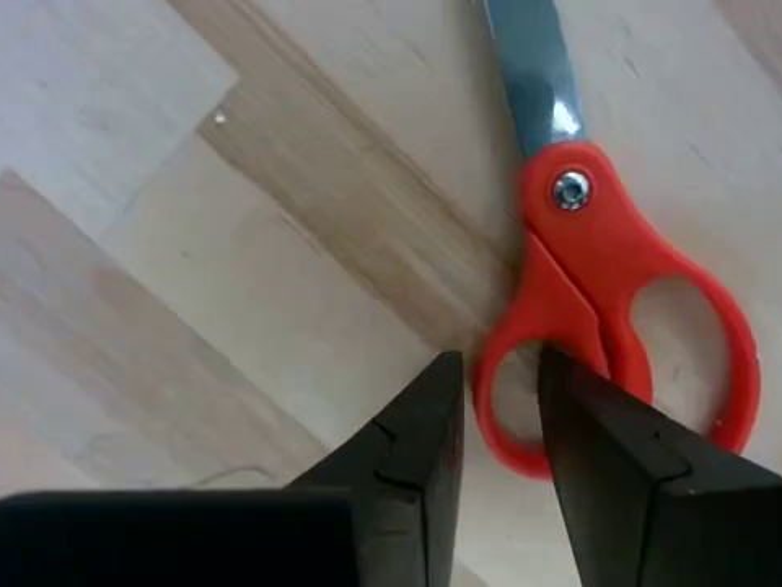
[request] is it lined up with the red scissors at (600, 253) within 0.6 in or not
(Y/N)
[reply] N
